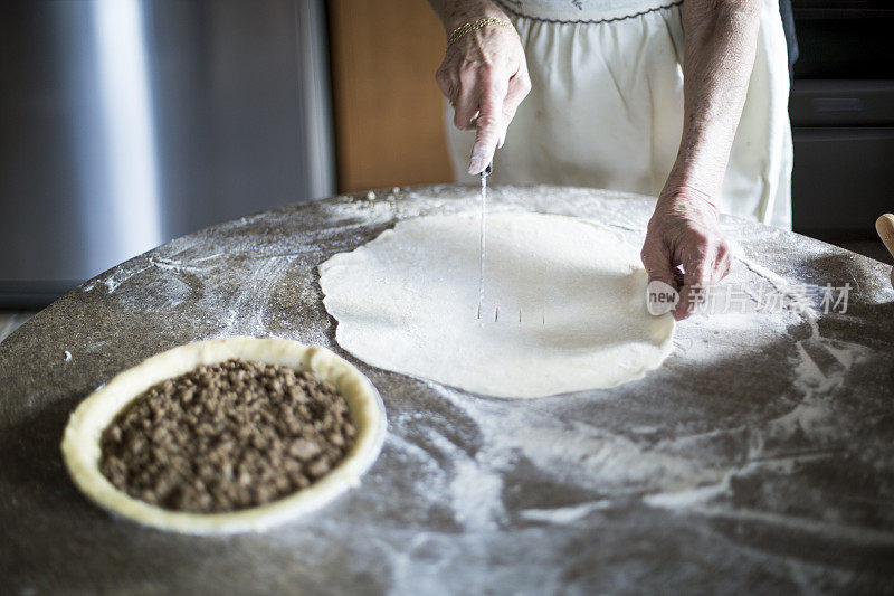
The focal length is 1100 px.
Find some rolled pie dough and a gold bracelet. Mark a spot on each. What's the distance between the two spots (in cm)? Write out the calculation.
Rolled pie dough: pixel (524, 303), depth ≈ 96.8 cm
Gold bracelet: pixel (476, 26), depth ≈ 108.5 cm
Gap across the image ≈ 27.5 cm
Depth gap = 108.5 − 96.8 = 11.7 cm
Total distance = √(gap across the image² + depth gap²) = √(27.5² + 11.7²) = 29.9 cm
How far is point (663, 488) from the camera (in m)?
0.74
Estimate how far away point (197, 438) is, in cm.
76.1
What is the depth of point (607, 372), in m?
0.85
